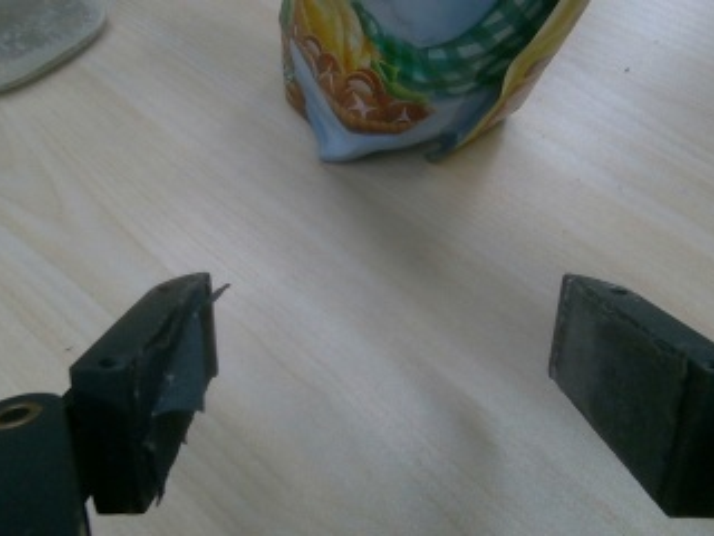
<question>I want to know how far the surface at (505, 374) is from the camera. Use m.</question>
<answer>Looks like 0.136 m.</answer>
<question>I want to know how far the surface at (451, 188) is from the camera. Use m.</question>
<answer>Looks like 0.168 m.</answer>
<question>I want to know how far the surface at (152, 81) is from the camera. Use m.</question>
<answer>Looks like 0.188 m.</answer>
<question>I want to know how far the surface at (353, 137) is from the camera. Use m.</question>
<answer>Looks like 0.157 m.</answer>
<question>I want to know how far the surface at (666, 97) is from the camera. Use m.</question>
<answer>Looks like 0.200 m.</answer>
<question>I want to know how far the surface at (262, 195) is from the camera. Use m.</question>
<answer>Looks like 0.162 m.</answer>
